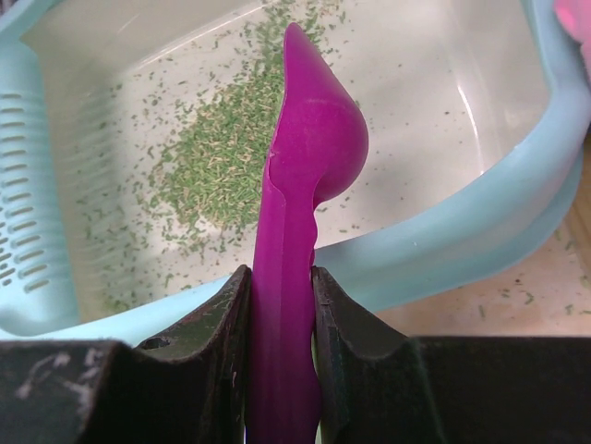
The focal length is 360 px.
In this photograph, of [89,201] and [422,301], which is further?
[89,201]

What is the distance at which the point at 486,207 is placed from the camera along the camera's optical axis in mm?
142

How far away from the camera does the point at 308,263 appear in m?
0.130

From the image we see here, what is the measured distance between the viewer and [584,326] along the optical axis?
0.874 feet

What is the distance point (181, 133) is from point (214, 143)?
4.6 cm

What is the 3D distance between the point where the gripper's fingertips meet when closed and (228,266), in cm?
21.0

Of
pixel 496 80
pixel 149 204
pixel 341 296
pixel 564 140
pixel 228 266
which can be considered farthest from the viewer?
pixel 149 204

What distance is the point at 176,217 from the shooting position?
369 millimetres

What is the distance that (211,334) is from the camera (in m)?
0.081

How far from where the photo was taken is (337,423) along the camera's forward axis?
79mm

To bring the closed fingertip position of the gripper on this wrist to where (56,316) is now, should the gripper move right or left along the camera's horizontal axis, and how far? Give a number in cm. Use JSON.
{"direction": "left", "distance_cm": 18.7}

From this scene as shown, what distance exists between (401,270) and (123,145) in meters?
0.347

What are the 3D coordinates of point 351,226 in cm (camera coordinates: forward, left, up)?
(32.0, -4.9, -0.1)

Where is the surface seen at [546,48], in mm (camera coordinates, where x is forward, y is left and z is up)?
(147, -103, 72)

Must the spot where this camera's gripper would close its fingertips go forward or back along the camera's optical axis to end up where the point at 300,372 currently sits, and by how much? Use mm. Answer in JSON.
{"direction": "back", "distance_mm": 41}

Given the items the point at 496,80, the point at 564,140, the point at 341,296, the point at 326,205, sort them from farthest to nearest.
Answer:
1. the point at 326,205
2. the point at 496,80
3. the point at 564,140
4. the point at 341,296

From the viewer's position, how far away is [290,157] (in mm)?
149

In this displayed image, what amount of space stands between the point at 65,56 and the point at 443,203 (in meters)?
0.389

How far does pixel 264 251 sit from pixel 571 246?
0.263m

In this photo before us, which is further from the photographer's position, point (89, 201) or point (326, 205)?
point (89, 201)

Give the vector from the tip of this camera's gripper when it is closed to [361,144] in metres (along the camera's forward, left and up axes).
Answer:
(0.013, -0.033, 0.056)

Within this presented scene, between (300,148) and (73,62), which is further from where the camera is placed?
(73,62)

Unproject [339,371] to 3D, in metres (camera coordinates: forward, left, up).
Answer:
(0.077, -0.009, -0.031)

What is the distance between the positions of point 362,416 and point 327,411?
0.041m

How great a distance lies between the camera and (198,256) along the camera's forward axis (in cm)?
35.9

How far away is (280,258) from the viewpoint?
0.127 meters

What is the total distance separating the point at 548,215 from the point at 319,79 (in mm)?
144
